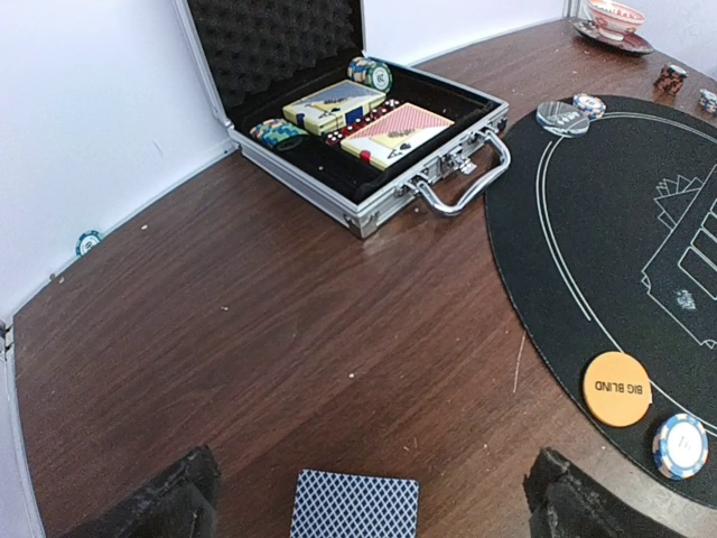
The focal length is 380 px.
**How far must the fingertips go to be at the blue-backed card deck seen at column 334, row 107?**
35.1 cm away.

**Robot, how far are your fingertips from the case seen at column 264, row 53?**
Close to 39.4 cm.

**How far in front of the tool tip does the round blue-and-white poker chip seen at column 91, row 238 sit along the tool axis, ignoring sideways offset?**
It's 27.5 cm.

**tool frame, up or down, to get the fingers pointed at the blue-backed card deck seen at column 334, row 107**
Shift up.

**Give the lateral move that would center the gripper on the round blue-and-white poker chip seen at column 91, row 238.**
About 32.2 cm to the left, I think.

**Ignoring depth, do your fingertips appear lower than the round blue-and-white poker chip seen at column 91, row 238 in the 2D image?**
Yes.

